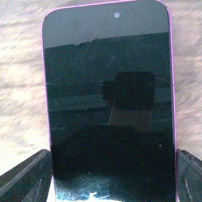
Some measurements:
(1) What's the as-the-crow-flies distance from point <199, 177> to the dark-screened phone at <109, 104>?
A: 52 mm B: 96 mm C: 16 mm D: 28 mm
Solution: A
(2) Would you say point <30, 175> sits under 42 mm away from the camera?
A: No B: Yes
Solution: A
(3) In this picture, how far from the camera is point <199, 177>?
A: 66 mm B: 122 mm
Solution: A
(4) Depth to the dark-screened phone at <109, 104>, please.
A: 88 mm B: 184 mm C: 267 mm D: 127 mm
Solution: A
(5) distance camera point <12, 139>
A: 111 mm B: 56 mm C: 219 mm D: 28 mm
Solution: A
